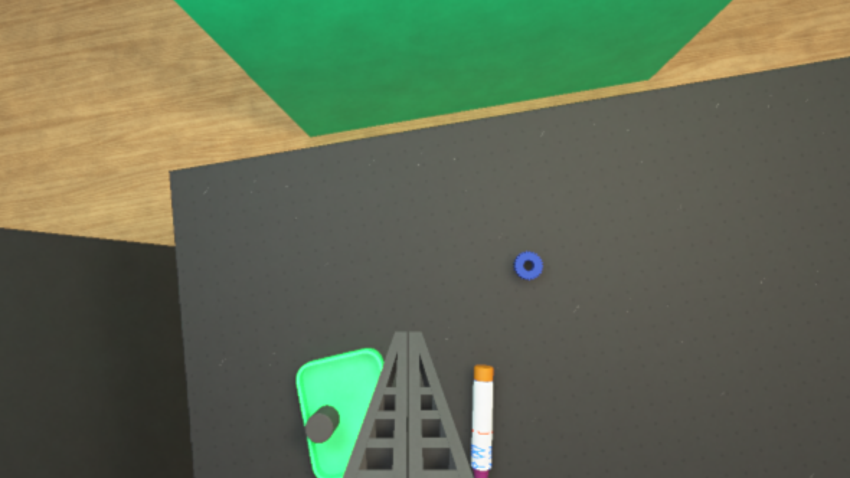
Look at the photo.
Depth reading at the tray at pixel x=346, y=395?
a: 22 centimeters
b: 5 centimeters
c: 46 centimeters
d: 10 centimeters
c

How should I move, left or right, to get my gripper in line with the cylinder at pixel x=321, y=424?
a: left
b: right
a

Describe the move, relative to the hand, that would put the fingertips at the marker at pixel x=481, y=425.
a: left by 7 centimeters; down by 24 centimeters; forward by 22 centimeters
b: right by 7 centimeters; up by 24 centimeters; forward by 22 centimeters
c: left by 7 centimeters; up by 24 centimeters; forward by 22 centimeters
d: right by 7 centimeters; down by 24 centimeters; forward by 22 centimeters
d

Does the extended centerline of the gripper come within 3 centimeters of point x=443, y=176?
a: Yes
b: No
b

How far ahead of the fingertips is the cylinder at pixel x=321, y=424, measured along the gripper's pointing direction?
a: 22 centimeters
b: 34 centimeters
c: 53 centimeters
a

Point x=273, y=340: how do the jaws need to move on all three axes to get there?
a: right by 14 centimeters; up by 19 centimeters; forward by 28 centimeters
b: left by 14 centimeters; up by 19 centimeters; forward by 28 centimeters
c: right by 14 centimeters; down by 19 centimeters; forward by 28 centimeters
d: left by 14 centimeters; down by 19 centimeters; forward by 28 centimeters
d

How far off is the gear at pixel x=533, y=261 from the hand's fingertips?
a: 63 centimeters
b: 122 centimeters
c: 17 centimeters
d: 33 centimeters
d

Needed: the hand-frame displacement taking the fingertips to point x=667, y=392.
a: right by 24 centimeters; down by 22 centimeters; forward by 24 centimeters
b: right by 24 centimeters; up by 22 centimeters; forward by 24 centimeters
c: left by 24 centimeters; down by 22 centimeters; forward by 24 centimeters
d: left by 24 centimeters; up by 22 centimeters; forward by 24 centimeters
a

